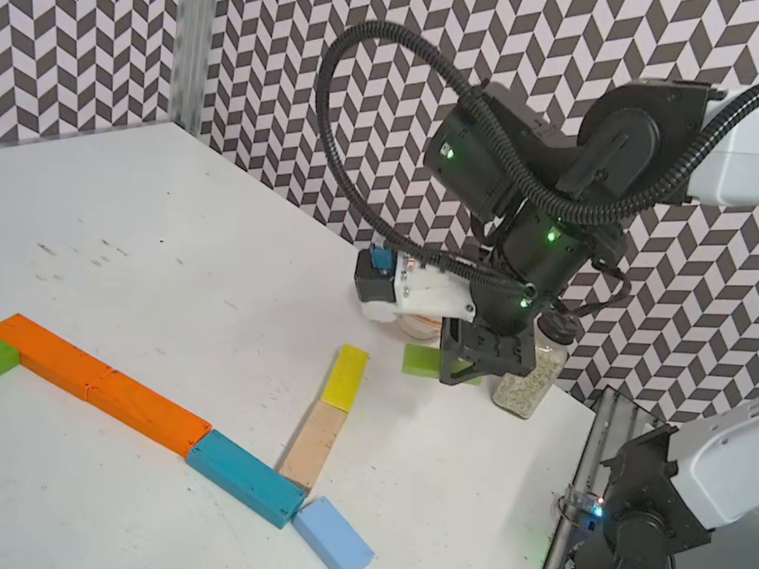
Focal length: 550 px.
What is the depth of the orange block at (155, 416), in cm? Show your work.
True size ≈ 8.8 cm
Edges: (98, 384), (198, 441)
Size in pixels = sqrt((198 - 98)^2 + (441 - 384)^2) = 115 px
Depth = focal length * true size / size in pixels = 550 * 8.8 / 115 = 42.1 cm
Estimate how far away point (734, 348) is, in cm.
65.7
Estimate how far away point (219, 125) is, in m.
0.846
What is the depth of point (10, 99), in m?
0.610
